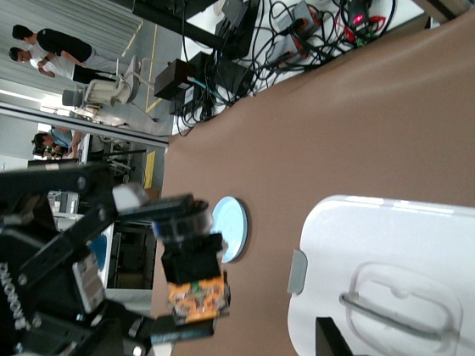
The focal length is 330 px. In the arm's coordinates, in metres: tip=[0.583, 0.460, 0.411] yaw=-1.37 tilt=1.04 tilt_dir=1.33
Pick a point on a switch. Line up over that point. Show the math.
Switch: at (194, 284)
Spot straight below the gripper: (461, 305)
Gap right in the picture ≈ -0.002 m
Gap up in the picture ≈ 0.020 m
Picture right, in the arm's axes = (cos(yaw), sin(yaw)) = (cos(-1.37), sin(-1.37)) = (0.199, -0.980)
Picture up, in the arm's axes = (-sin(yaw), cos(yaw)) = (0.980, 0.199)
Move = gap right * picture right + gap up * picture up = -0.002 * (0.199, -0.980) + 0.020 * (0.980, 0.199) = (0.019, 0.006) m
Goal = tip + move = (0.583, 0.460) + (0.019, 0.006) = (0.602, 0.466) m
Length of the move = sqrt(0.019^2 + 0.006^2) = 0.01992 m
Lined up already (within 0.02 m)? 0.01992 < 0.02, so yes
